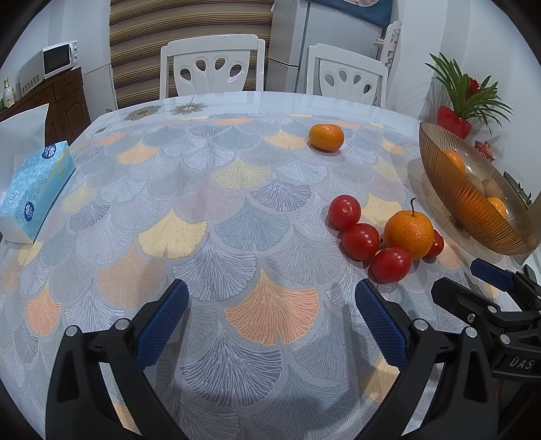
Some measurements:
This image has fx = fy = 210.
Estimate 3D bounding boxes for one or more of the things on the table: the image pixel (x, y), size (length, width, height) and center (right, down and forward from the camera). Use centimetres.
red tomato: [390, 265], [2.9, 1.9, 2.6], [8.4, 3.5, 13.0] cm
red tomato: [360, 241], [2.7, 2.1, 2.2], [6.5, 1.8, 14.5] cm
red tomato: [344, 211], [2.3, 2.2, 2.5], [5.7, -0.2, 15.9] cm

